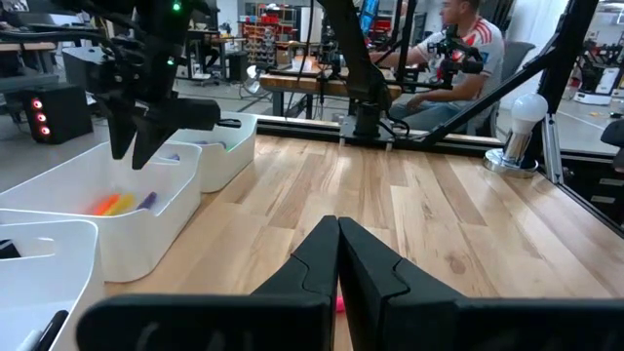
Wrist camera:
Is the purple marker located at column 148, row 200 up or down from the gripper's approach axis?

Down.

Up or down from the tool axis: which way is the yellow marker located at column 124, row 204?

Down.

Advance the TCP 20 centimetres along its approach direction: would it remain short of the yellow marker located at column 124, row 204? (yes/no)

Yes.

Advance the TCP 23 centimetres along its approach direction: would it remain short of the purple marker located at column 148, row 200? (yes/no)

Yes.

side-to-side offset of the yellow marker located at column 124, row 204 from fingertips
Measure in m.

Left: 0.272 metres.

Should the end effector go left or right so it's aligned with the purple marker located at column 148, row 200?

Left.

